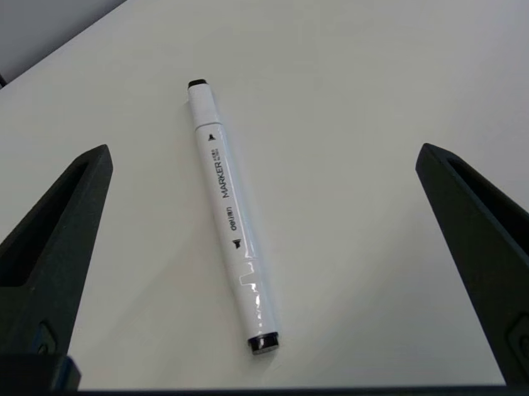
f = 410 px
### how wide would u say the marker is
15 mm

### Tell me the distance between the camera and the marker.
179 mm

